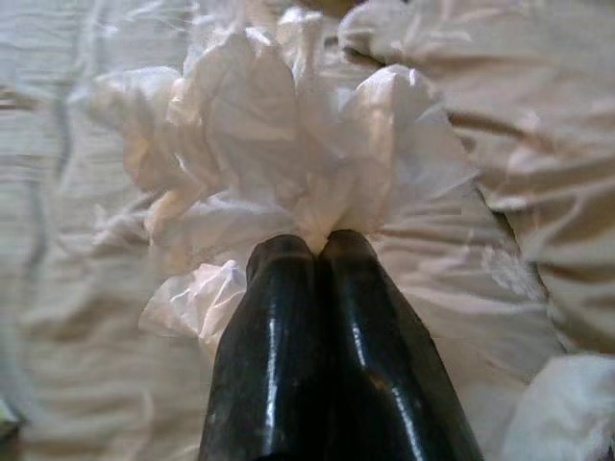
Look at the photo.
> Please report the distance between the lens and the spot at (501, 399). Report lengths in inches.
10.2in, roughly.
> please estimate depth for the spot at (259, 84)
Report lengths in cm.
9.7cm or so.
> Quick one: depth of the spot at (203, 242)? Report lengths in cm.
It's 11.6cm away.
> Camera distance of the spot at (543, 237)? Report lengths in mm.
Looks like 284mm.
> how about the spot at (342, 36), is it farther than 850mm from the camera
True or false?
false
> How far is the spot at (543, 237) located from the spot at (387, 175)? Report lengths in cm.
It's about 24.0cm.
